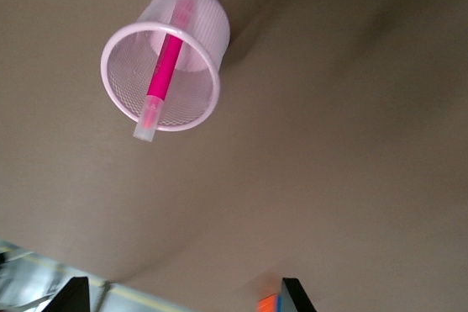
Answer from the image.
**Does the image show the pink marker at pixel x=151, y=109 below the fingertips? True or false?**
False.

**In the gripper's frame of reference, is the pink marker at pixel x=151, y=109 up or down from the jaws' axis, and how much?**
Up 93 mm.

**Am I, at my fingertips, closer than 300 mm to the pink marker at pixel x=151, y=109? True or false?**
True.

